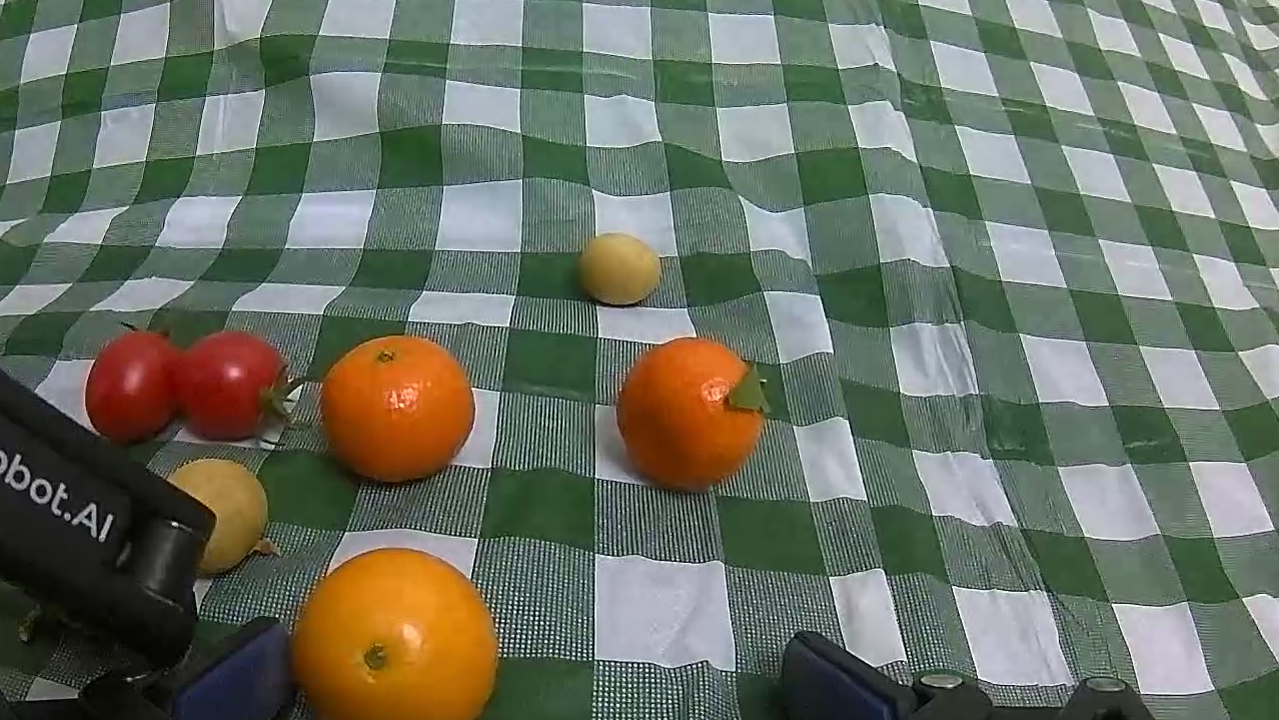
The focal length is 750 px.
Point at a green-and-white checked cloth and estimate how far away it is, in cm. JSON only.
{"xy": [960, 95], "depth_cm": 28.8}
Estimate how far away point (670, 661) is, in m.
0.152
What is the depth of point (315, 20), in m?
0.302
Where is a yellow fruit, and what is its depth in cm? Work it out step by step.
Pixel: (621, 271)
Endpoints: (578, 269), (660, 269)
Size in the image = 660 - 578 = 82 px
True size ≈ 2.8 cm
Distance = focal length · true size / size in the image = 750 · 2.8 / 82 = 25.6 cm
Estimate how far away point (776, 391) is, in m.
0.226
